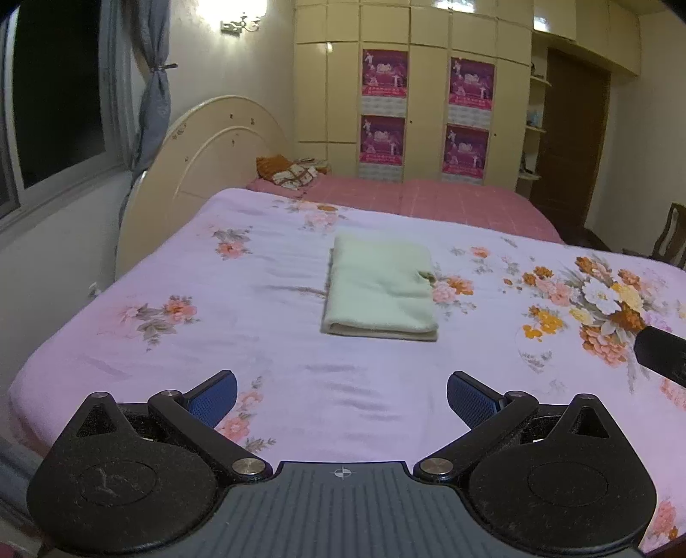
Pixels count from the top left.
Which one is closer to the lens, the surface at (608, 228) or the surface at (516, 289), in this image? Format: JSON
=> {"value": "surface at (516, 289)"}
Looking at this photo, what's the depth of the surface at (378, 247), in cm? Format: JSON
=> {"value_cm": 70.4}
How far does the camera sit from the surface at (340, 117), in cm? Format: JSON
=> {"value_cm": 253.6}
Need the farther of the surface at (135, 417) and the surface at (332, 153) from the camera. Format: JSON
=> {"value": "surface at (332, 153)"}
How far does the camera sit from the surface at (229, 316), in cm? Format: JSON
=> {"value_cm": 51.5}
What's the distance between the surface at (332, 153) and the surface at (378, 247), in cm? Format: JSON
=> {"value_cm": 238.1}
